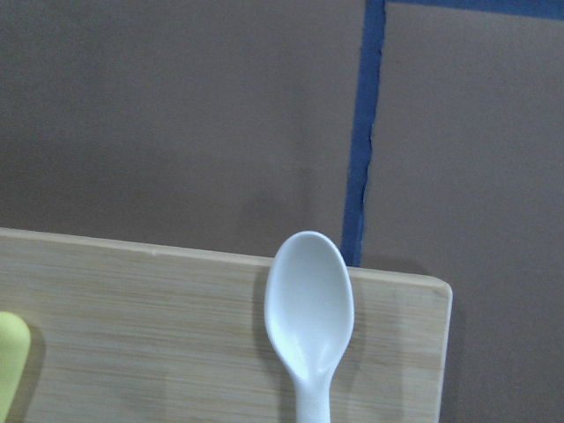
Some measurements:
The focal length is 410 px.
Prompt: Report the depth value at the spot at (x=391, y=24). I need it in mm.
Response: Approximately 178 millimetres.

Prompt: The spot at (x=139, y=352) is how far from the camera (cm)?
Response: Approximately 15.9 centimetres.

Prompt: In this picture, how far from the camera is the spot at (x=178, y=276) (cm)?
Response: Approximately 16.0 centimetres.

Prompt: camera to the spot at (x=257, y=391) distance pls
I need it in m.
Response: Approximately 0.158 metres.

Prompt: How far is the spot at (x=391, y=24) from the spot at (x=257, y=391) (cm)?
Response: Approximately 16.3 centimetres.

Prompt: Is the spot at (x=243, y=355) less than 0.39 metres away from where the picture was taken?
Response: Yes.

